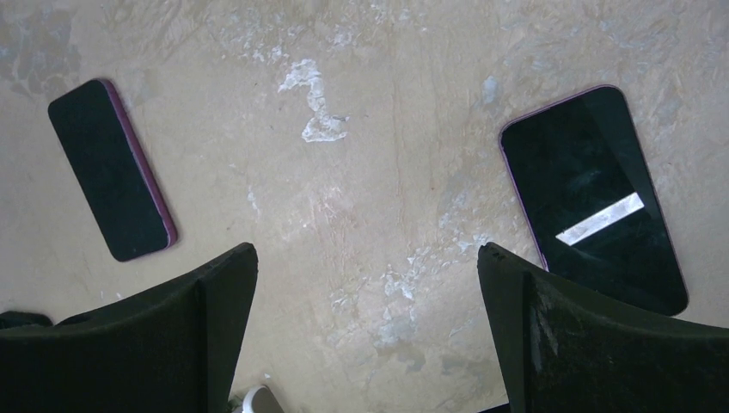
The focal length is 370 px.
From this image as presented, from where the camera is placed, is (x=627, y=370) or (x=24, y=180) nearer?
(x=627, y=370)

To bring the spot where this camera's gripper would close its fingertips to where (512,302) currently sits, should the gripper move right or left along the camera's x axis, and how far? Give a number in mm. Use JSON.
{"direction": "right", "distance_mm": 45}

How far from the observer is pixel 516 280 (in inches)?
4.37

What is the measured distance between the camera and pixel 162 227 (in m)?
0.31

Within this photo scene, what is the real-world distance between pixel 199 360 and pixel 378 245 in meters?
0.18

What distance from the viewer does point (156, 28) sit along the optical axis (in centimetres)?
27.4

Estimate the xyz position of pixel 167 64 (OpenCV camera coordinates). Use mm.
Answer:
(-154, -111, 279)

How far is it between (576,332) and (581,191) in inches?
6.64

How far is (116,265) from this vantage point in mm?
346

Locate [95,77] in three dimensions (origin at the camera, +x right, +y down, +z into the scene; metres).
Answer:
(-0.223, -0.110, 0.298)

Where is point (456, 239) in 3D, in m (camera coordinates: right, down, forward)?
(0.058, 0.018, 0.257)

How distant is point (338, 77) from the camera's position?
24.9 centimetres

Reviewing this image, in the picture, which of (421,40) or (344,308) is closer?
(421,40)

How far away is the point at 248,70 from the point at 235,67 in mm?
11

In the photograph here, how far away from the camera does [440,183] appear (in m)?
0.25

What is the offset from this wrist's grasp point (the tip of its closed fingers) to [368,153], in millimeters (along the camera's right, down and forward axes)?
(-1, -56, 108)

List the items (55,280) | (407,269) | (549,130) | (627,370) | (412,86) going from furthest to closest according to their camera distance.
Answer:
(55,280), (407,269), (412,86), (549,130), (627,370)

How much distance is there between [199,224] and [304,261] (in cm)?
9.7

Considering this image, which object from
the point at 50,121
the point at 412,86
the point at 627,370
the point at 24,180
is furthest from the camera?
the point at 24,180

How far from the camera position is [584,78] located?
0.700 ft

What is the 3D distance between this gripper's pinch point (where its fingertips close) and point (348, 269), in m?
0.14

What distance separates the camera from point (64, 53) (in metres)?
0.30

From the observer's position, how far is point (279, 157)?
0.28 m

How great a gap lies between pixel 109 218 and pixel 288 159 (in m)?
0.18

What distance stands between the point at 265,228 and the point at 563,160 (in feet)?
0.71

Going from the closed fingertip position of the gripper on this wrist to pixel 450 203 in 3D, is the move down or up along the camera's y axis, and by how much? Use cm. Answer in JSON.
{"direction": "up", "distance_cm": 2.1}

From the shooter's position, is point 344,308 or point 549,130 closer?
point 549,130
